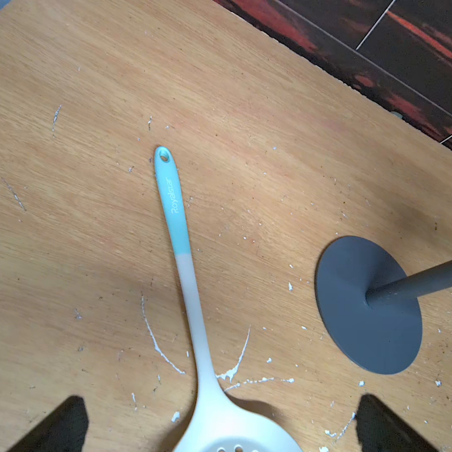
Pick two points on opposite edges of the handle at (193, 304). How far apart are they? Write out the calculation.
Real span ~ 21.3 cm
Edge pixels: (165, 147), (211, 398)
Span in the image = sqrt((211 - 165)**2 + (398 - 147)**2) = 255 px
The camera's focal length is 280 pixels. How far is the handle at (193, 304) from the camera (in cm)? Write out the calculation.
Depth = focal length * real span / span in the image = 280 * 21.3 / 255 = 23.4 cm
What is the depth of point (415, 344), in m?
0.296
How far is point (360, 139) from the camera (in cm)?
40.0
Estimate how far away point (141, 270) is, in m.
0.232
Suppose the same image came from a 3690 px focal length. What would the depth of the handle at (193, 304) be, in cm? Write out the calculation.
Depth = focal length * real span / span in the image = 3690 * 21.3 / 255 = 308.2 cm
